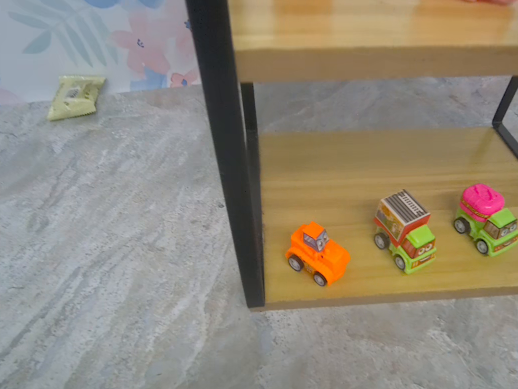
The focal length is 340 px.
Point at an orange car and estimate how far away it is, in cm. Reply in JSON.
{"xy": [315, 254], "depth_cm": 24.3}
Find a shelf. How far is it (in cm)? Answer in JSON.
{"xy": [344, 159], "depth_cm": 34.7}
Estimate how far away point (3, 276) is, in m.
0.266
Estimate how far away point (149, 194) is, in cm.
32.5
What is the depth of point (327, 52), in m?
0.118
